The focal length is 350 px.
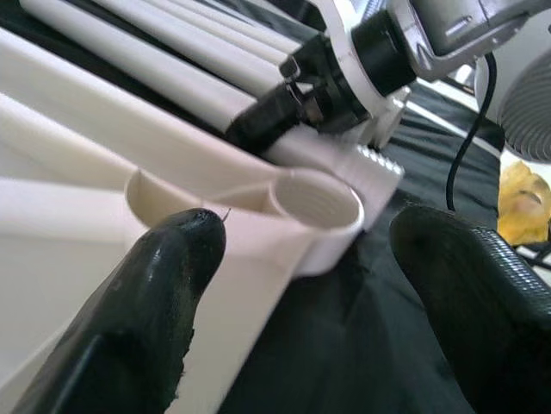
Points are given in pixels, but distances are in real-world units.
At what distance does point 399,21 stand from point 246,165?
0.118m

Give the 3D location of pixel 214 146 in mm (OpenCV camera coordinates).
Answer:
(-39, -37, 215)

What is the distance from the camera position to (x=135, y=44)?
306 mm

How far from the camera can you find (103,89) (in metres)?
0.223

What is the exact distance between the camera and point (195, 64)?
0.350 metres

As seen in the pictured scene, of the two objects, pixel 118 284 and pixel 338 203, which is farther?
pixel 338 203

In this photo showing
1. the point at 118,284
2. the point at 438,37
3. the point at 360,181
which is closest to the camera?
the point at 118,284

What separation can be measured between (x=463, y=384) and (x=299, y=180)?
0.163 metres

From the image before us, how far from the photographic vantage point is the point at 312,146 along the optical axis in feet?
0.827

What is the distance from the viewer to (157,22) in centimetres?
36.2

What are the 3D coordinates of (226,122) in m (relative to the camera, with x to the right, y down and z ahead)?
(-0.041, -0.066, 0.277)

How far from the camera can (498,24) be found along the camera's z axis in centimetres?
17.9

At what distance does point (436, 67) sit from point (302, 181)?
3.95 inches

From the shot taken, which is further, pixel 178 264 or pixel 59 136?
pixel 59 136

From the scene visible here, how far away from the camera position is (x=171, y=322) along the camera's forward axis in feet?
0.216

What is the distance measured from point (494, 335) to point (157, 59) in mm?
317

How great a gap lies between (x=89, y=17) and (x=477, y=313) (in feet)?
1.264

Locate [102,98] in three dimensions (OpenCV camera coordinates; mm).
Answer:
(-113, -68, 222)

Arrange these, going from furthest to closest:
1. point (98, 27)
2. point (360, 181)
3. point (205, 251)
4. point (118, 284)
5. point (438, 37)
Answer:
point (98, 27) → point (360, 181) → point (438, 37) → point (205, 251) → point (118, 284)

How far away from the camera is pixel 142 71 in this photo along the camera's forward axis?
0.300 m

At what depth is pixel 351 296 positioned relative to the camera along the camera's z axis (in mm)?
205

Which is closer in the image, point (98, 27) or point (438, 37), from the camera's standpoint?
point (438, 37)

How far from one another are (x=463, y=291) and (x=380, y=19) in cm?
18.2
